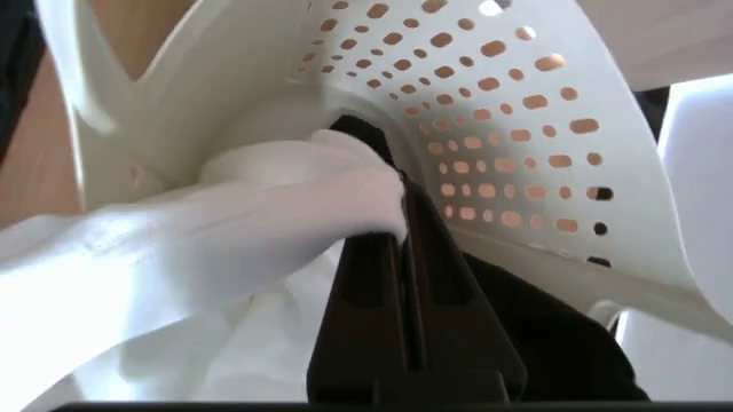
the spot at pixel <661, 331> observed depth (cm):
65.7
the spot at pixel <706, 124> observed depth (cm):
67.5
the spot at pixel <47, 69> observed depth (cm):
36.6
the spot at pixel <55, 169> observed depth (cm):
37.6
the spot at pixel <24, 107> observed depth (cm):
36.0
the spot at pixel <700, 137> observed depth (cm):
67.9
